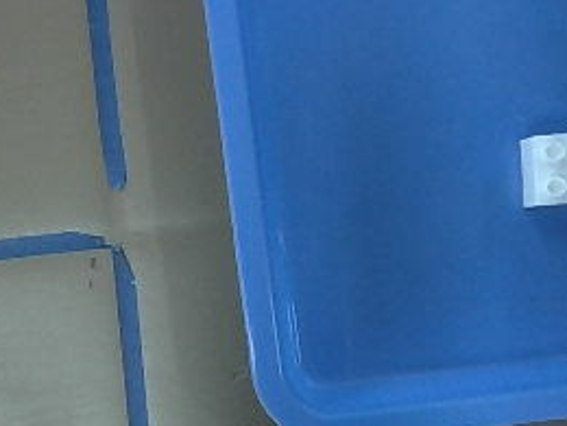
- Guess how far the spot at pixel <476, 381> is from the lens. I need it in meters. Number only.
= 0.492
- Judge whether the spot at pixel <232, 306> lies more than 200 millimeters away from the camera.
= yes
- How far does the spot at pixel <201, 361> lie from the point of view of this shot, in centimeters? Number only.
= 49.3
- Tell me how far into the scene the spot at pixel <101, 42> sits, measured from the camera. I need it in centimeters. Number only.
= 49.5
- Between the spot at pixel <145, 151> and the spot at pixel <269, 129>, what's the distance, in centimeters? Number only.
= 6.1
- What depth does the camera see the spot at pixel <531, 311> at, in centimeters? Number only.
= 50.2
